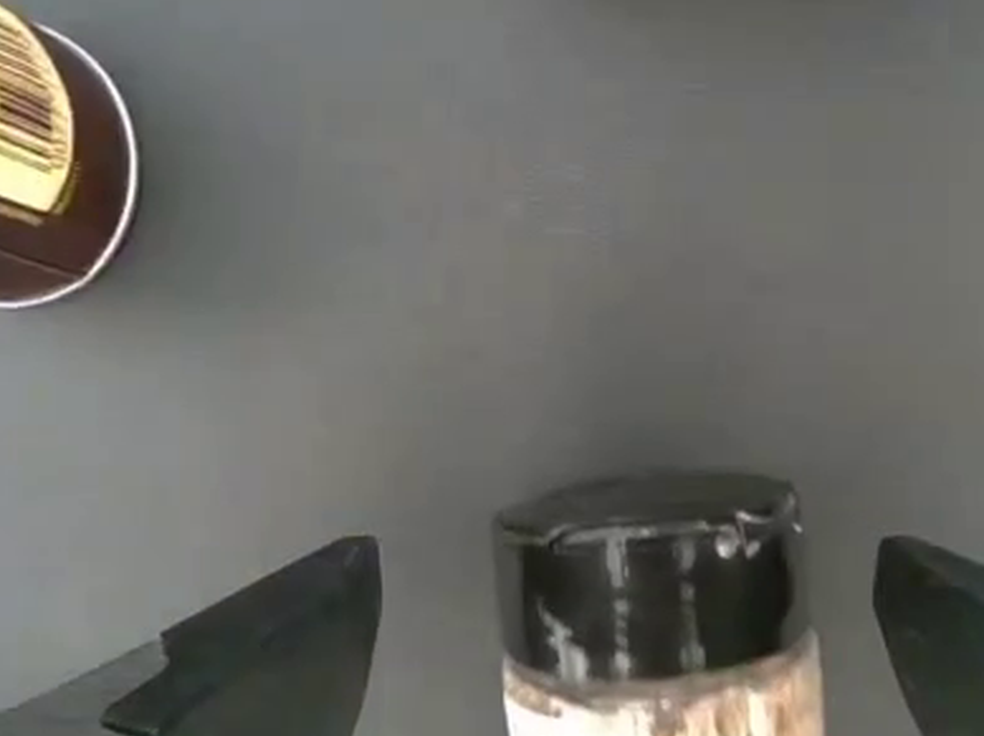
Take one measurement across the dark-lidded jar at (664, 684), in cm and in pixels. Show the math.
Physical size ~ 4.4 cm
Edges: (503, 696), (821, 674)
Size in the image = sqrt((821 - 503)**2 + (696 - 674)**2) = 319 px
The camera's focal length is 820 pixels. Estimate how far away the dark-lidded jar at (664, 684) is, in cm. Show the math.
Distance from the camera = focal length * physical size / size in the image = 820 * 4.4 / 319 = 11.3 cm
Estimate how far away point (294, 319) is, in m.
0.149
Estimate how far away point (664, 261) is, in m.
0.143
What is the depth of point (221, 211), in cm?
14.8
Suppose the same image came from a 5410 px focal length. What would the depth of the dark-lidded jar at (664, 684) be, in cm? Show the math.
Distance from the camera = focal length * physical size / size in the image = 5410 * 4.4 / 319 = 74.6 cm
